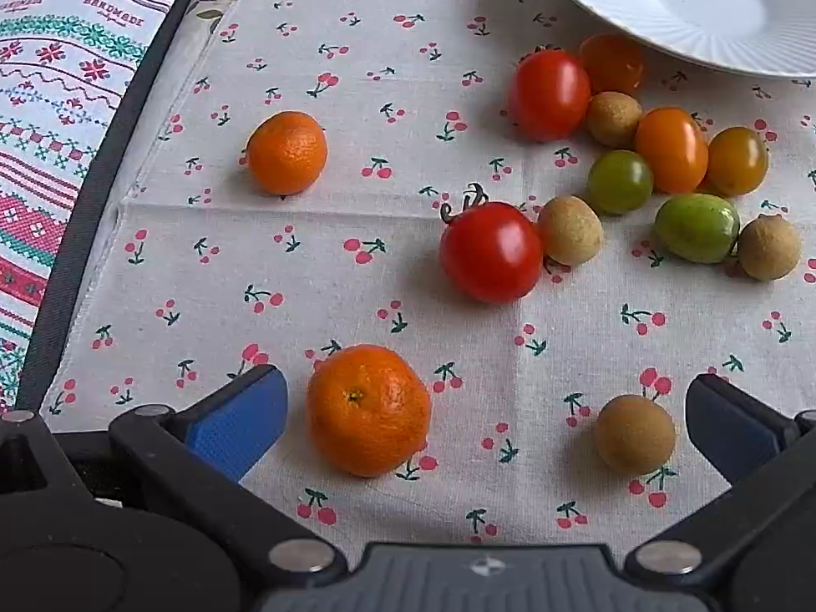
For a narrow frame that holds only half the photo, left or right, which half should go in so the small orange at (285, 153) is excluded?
right
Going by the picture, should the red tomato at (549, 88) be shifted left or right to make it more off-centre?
right
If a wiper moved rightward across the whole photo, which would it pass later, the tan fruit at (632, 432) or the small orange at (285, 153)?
the tan fruit
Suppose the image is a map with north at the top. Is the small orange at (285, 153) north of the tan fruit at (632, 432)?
yes
